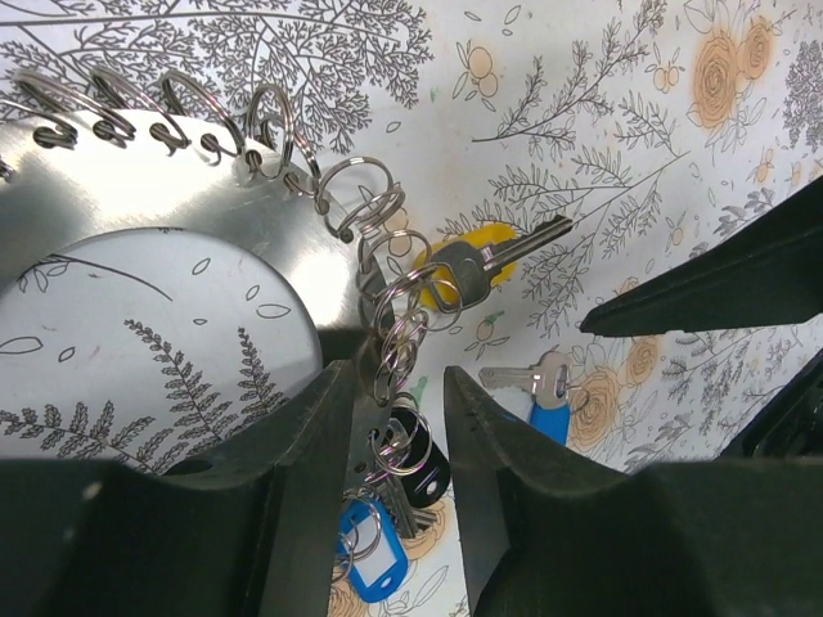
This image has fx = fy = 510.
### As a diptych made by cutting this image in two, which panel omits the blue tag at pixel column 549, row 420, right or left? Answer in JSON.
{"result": "left"}

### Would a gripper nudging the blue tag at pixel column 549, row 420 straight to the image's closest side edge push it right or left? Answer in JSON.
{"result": "right"}

